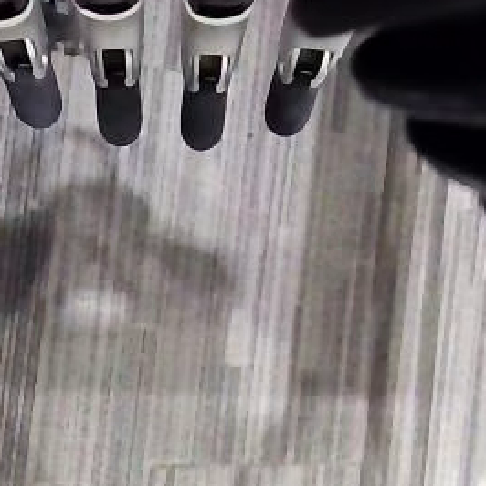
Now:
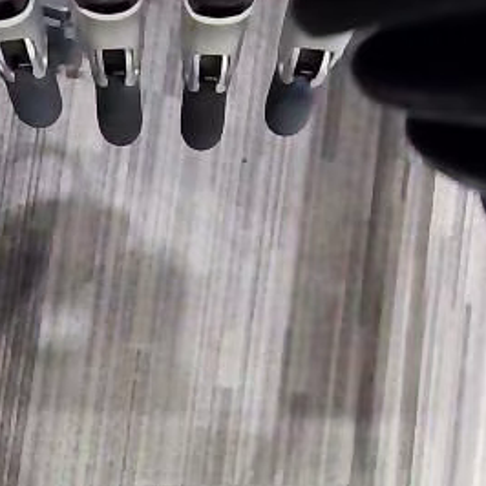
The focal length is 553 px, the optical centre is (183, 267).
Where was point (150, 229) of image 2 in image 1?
[154, 209]
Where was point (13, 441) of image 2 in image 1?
[21, 421]
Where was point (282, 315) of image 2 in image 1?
[291, 292]
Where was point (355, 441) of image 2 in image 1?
[368, 418]
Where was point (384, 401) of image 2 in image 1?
[398, 378]
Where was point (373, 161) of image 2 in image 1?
[386, 135]
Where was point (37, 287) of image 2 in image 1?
[41, 270]
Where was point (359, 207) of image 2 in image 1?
[370, 180]
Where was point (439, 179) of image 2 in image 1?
hidden
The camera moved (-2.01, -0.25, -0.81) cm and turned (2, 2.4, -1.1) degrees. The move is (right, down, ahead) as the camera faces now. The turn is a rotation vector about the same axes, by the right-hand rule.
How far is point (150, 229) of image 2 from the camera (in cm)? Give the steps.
In image 1: (154, 209)
Lens distortion: small
With the camera's turn undone = (154, 209) rotated by (-2, -2.4, 1.1) degrees = (132, 228)
Parallax in x = 132 - 150 = -18 px
Pixels from centre = 132 - 183 = -51 px
Depth = (focal length × move right - pixels from centre × move ahead) / parallax = (553 × (-2.01) - (-51) × (-0.81)) / (-18) = (-1111.53 - 41.31) / (-18) = -1152.84 / (-18) = 64.0 cm
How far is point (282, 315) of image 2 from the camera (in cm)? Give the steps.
In image 1: (291, 292)
Lens distortion: small
With the camera's turn undone = (291, 292) rotated by (-2, -2.4, 1.1) degrees = (267, 313)
Parallax in x = 267 - 282 = -15 px
Pixels from centre = 267 - 183 = 84 px
Depth = (focal length × move right - pixels from centre × move ahead) / parallax = (553 × (-2.01) - 84 × (-0.81)) / (-15) = (-1111.53 - (-68.04)) / (-15) = -1043.49 / (-15) = 69.6 cm
